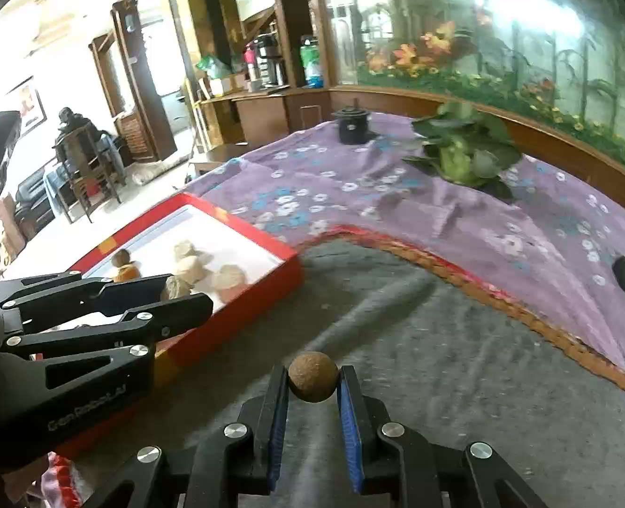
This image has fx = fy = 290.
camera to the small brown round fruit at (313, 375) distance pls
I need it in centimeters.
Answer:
10.2 centimetres
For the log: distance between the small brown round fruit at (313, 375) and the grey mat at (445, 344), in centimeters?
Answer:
12.4 centimetres
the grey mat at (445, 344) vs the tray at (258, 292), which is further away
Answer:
The tray
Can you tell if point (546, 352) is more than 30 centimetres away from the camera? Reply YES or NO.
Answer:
NO
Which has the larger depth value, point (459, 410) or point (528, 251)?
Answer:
Point (528, 251)
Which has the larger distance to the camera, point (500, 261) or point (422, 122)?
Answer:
Point (422, 122)
